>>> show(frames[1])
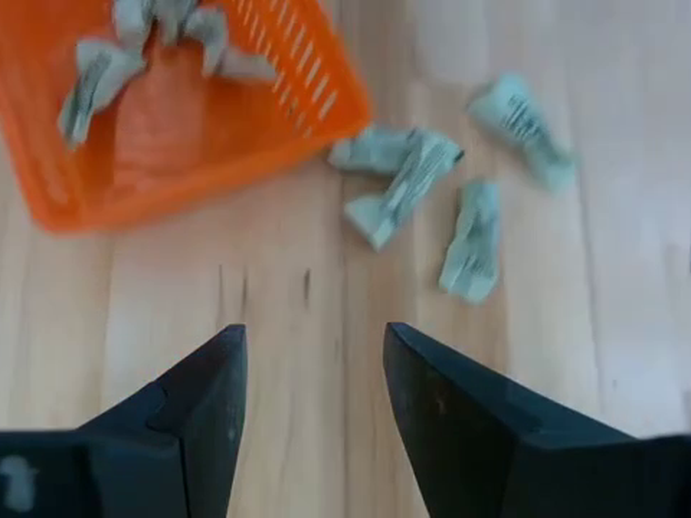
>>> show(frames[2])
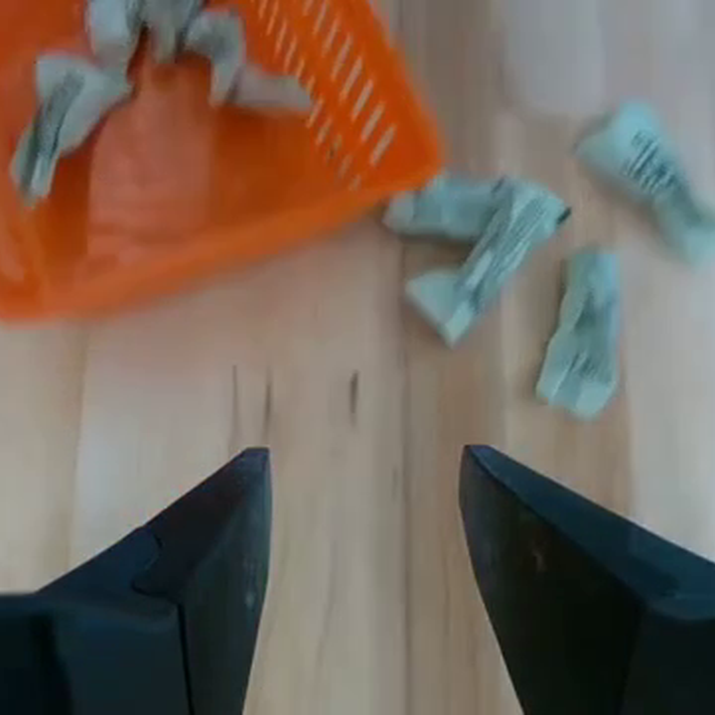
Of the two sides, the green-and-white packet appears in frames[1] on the right.
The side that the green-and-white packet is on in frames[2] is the right.
